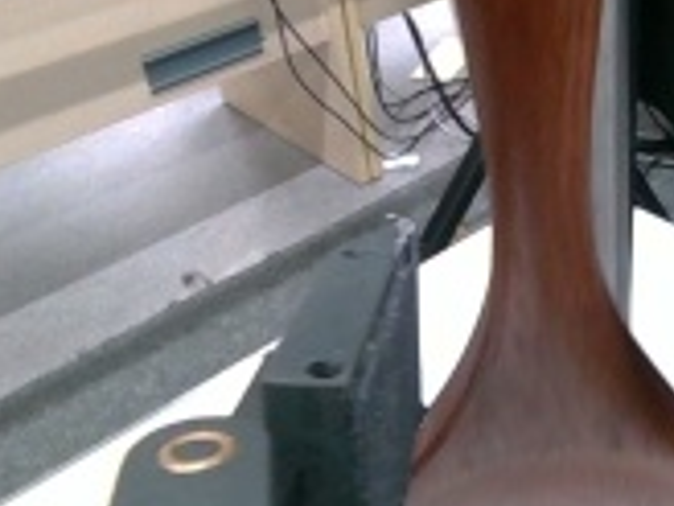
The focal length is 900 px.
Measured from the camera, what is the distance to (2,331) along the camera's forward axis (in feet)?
5.391

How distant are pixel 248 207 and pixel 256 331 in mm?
354

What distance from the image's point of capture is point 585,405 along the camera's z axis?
0.115 metres

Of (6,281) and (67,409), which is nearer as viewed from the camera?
(67,409)

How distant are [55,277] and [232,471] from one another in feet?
5.718

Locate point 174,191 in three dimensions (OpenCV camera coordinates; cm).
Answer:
(-32.0, -12.7, 192.5)

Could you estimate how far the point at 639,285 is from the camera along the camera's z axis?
0.543m

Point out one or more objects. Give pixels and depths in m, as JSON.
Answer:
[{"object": "dark wooden spoon", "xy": [548, 434], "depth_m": 0.119}]

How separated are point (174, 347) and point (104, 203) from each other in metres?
0.495

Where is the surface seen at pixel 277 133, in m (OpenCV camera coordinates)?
(-0.122, -0.266, 2.045)

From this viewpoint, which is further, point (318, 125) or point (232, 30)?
point (318, 125)

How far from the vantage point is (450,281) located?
0.597 m

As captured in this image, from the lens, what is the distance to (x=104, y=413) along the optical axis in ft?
4.775

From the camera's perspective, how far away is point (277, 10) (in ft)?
5.110

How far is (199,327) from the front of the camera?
5.184 ft

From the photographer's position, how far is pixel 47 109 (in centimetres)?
144.1

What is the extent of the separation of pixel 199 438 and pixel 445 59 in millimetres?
1918
